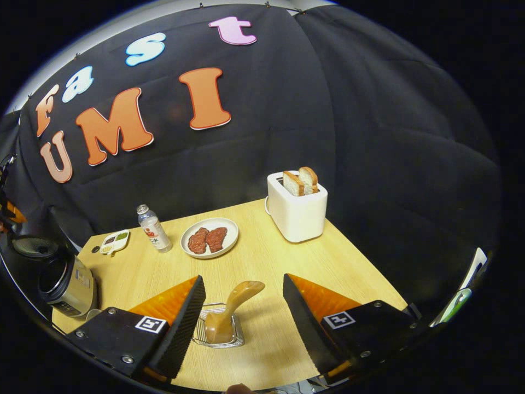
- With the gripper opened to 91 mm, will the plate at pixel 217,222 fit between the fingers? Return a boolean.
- False
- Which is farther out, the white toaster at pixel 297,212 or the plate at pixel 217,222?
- The plate
